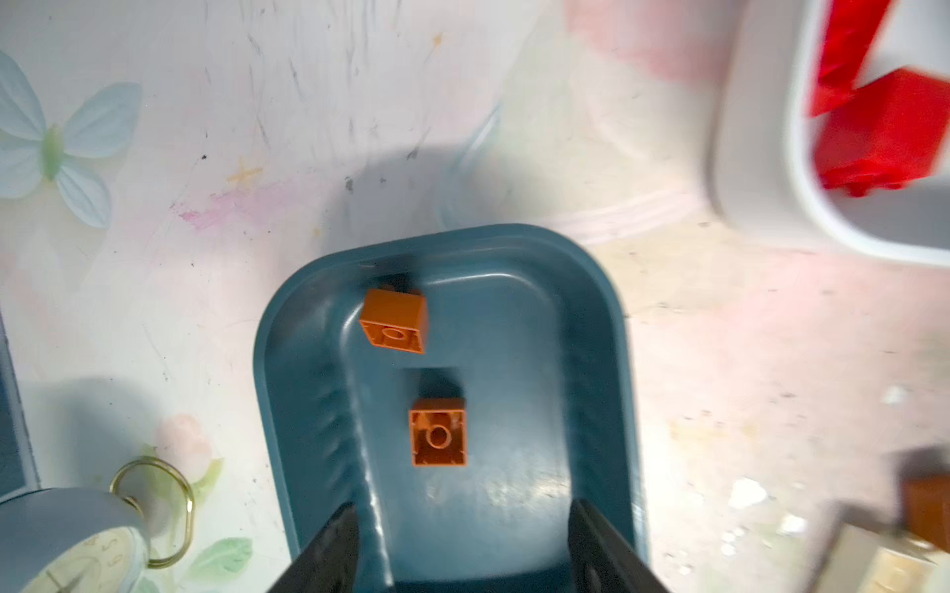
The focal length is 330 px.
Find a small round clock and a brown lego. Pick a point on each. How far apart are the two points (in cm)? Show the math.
Small round clock: pixel (74, 536), depth ≈ 18.1 cm
Brown lego: pixel (437, 416), depth ≈ 19.5 cm
Offset in the image plane ≈ 20.7 cm
Depth offset = 19.5 - 18.1 = 1.4 cm
Total distance = √(offset in the image plane² + depth offset²) = √(20.7² + 1.4²) = 20.7 cm
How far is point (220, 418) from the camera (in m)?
0.223
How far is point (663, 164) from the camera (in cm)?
19.3
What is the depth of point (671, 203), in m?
0.195
